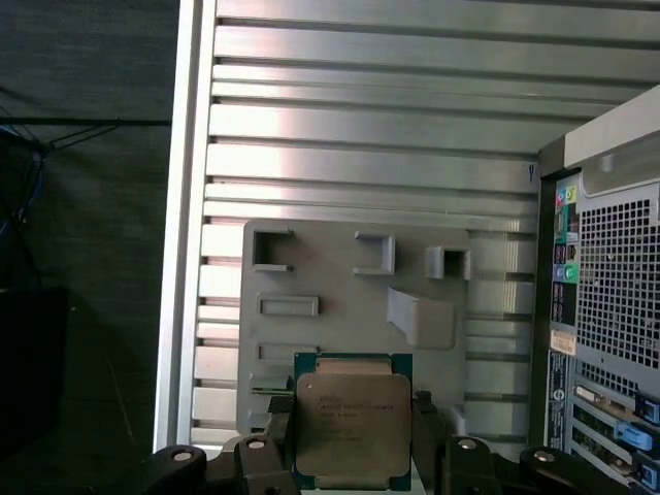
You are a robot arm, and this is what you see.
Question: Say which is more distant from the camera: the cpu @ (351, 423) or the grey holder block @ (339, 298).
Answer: grey holder block

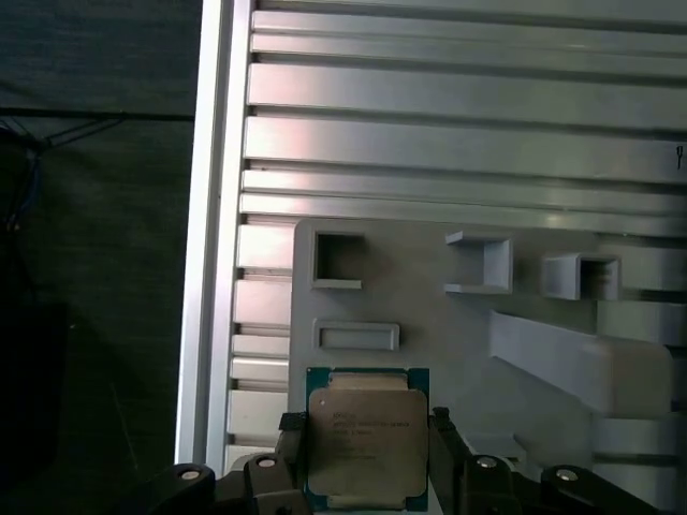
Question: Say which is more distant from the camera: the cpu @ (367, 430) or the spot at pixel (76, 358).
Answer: spot at pixel (76, 358)

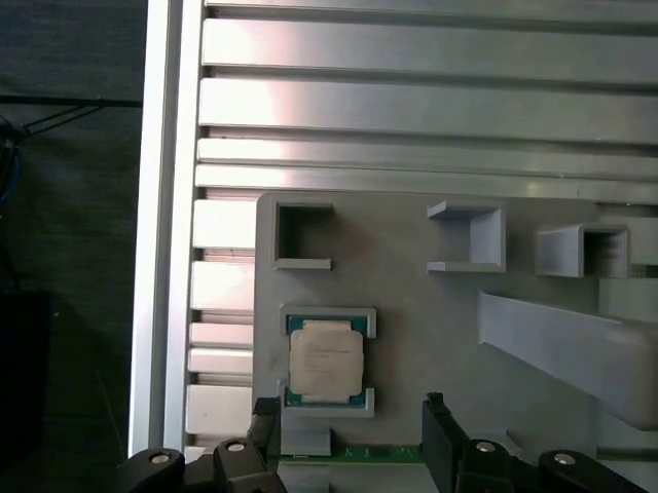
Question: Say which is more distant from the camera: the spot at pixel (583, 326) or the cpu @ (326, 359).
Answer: cpu @ (326, 359)

